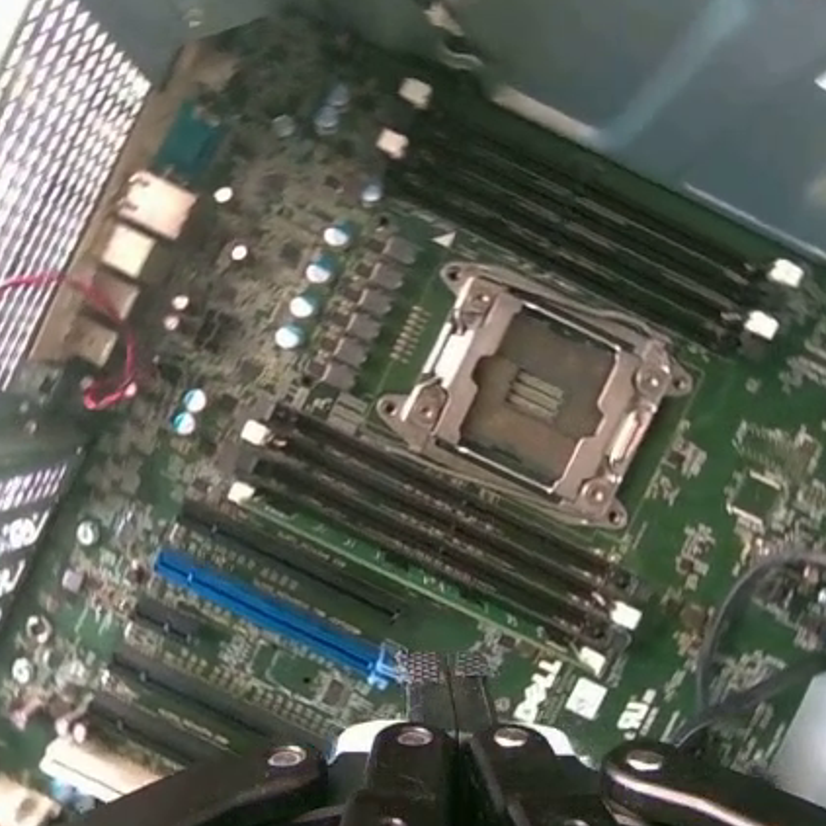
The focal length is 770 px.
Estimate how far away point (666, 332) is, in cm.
29.0
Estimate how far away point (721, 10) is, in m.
0.181
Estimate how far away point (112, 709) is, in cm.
28.5
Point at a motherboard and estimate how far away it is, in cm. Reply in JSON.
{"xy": [483, 399], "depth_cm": 28.9}
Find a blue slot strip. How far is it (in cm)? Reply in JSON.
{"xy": [371, 659], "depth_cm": 28.3}
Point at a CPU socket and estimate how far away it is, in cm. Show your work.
Pixel: (539, 389)
Edges: (438, 343), (641, 442)
Apparent span = √((641 − 438)² + (442 − 343)²) = 226 px
True span ≈ 8.4 cm
Depth = focal length × true span ÷ apparent span = 770 × 8.4 ÷ 226 = 28.6 cm
